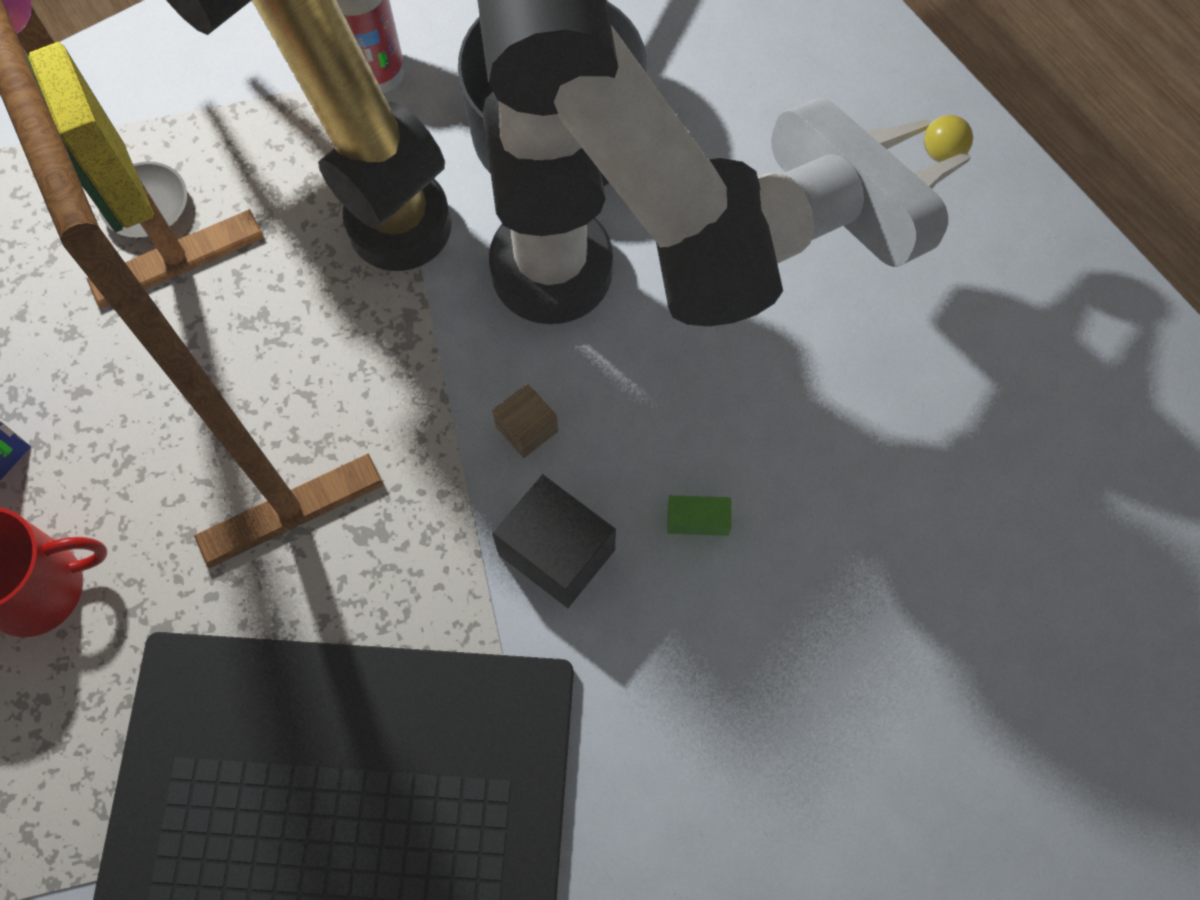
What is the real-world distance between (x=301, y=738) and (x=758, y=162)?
66.7cm

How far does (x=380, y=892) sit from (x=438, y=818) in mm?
67

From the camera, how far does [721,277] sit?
2.797ft

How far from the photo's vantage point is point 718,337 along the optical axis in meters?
1.098

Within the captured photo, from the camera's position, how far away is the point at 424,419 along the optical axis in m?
1.068

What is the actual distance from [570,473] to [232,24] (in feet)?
1.941

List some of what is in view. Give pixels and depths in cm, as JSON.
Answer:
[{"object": "cube", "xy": [525, 420], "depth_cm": 102.7}, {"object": "laptop", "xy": [338, 774], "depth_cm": 94.7}]

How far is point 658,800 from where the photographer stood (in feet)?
3.128

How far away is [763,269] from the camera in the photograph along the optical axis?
85.3cm

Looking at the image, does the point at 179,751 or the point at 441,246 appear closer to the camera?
the point at 179,751

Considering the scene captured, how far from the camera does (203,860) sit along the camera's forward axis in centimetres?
92.5

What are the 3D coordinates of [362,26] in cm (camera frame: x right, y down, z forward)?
(-21.5, -38.3, 110.1)

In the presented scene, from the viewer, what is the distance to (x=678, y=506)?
101.3 cm

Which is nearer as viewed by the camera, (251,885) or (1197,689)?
(251,885)

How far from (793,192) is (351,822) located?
0.582 meters

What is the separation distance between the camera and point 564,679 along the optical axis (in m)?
0.974

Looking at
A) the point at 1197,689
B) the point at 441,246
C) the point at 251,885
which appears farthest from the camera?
the point at 441,246

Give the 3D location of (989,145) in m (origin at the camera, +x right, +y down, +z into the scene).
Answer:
(0.375, -0.293, 1.171)
